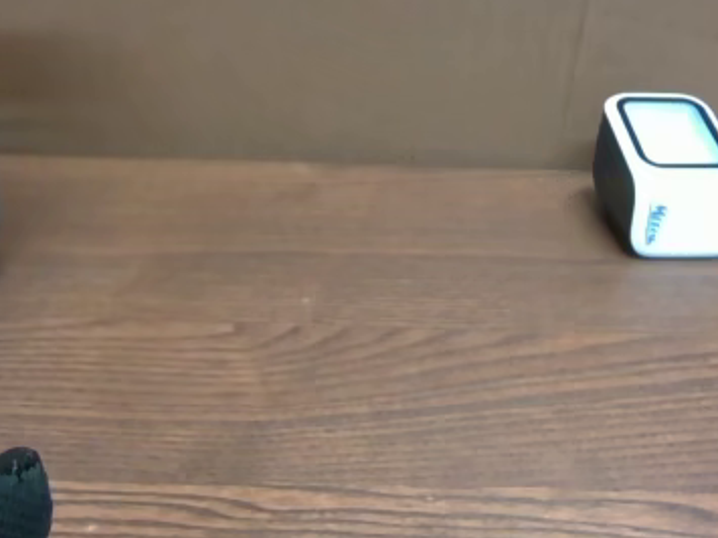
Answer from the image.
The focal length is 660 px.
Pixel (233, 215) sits 53.5 cm from the camera.
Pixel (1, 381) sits 36.5 cm from the camera.
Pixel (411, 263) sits 47.2 cm from the camera.
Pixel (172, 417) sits 34.2 cm from the camera.
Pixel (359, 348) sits 39.0 cm from the camera.
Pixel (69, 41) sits 59.6 cm from the camera.
